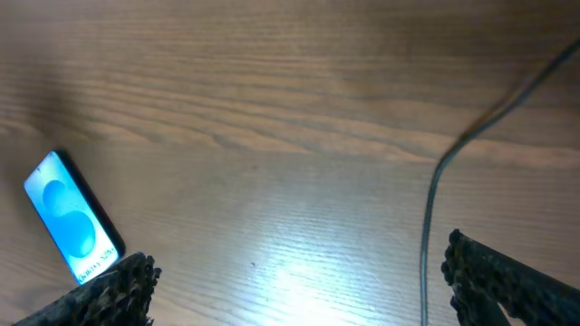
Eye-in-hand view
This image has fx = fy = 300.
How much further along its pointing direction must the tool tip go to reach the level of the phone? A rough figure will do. 0.20 m
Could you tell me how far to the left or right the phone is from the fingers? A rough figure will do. Left 0.23 m
